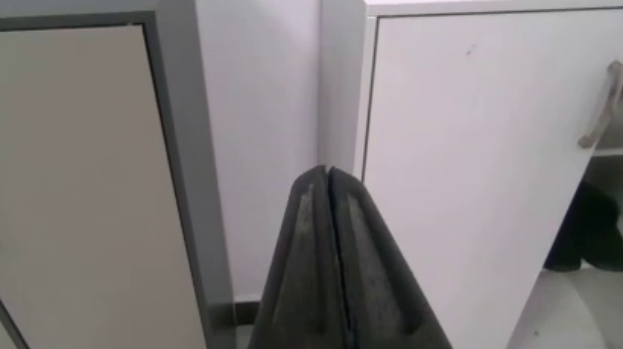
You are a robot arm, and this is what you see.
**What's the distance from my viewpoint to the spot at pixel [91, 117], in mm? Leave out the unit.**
451

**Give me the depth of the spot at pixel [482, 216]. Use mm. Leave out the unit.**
576

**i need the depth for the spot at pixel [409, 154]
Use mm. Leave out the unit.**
507

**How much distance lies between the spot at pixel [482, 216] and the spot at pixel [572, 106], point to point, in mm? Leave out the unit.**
151

